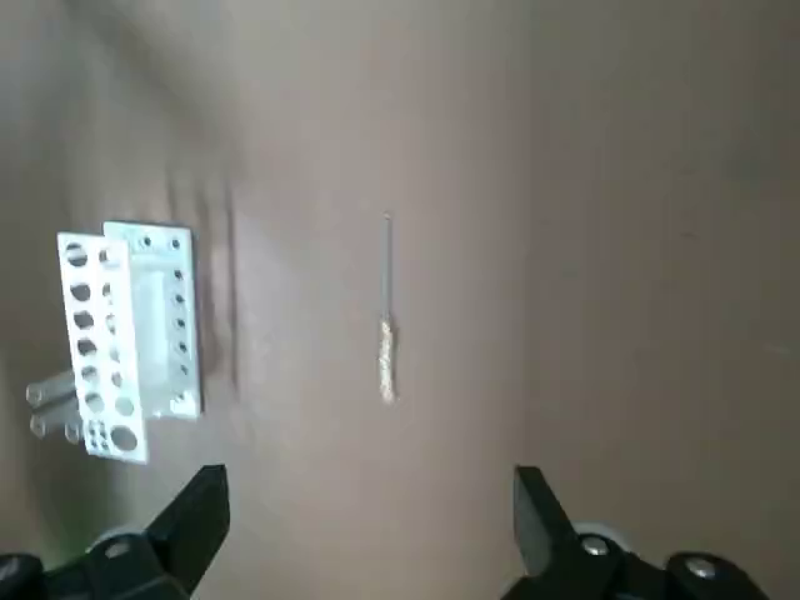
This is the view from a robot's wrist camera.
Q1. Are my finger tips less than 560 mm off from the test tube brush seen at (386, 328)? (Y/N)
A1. Y

